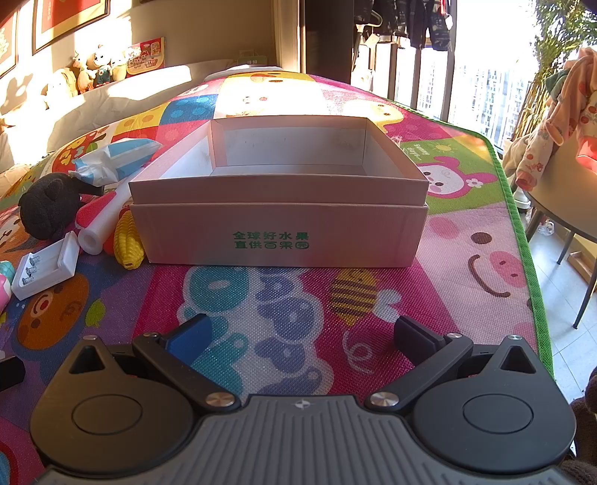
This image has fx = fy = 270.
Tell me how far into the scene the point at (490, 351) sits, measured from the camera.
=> 7.4cm
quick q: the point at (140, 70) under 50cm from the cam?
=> no
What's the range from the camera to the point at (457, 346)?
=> 7.7cm
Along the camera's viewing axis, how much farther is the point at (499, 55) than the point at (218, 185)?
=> 129.0cm
